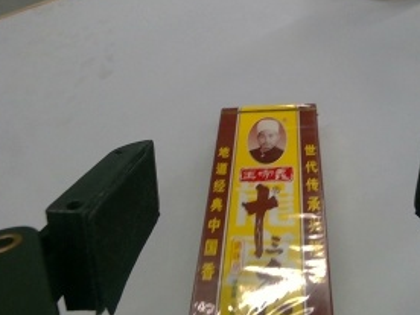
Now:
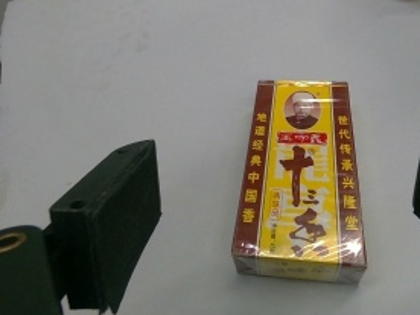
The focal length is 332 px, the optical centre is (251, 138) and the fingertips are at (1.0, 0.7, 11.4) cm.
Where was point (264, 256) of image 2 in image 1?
out of view
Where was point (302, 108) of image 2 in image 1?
[267, 139]
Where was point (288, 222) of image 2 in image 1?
[250, 276]
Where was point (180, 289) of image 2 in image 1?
out of view
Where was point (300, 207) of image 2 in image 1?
[263, 258]
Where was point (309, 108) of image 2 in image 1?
[275, 138]
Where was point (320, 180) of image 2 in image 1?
[284, 224]
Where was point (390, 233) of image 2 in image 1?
[364, 273]
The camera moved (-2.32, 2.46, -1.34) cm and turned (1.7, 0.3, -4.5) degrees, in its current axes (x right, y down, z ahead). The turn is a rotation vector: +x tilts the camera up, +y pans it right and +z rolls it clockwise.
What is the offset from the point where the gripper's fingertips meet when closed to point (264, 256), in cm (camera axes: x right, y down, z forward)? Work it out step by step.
Same point in image 1: out of view, so can't triangulate
Depth by eye ≈ 14.5 cm
Right of the camera = (x - centre x) × depth / focal length = (264 - 251) × 14.5 / 332 = 0.6 cm
Down from the camera = (y - centre y) × depth / focal length = (256 - 138) × 14.5 / 332 = 5.2 cm
From the fingertips = (right, down, depth) - fingertips = (0.6, 5.2, 14.5) - (1.0, 0.7, 11.4) = (-0.4, 4.5, 3.1) cm
Between the fingers? no
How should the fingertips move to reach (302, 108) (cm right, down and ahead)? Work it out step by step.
Same point in image 1: (267, 139)
Lens distortion: small
With the camera's turn undone = (267, 139) rotated by (-1.7, -0.3, 4.5) degrees = (265, 150)
Shift in y = 150 - 108 = 42 px
Pixels from centre = 150 - 138 = 12 px
Depth = (focal length × move down - pixels from centre × move ahead) / shift = (332 × 2.46 - 12 × (-1.34)) / 42 = (816.72 - (-16.08)) / 42 = 832.8 / 42 = 19.8 cm
Right of the camera = (x - centre x) × depth / focal length = (302 - 251) × 19.8 / 332 = 3.0 cm
Down from the camera = (y - centre y) × depth / focal length = (108 - 138) × 19.8 / 332 = -1.8 cm
From the fingertips = (right, down, depth) - fingertips = (3.0, -1.8, 19.8) - (1.0, 0.7, 11.4) = (2.0, -2.5, 8.4) cm
Between the fingers? no
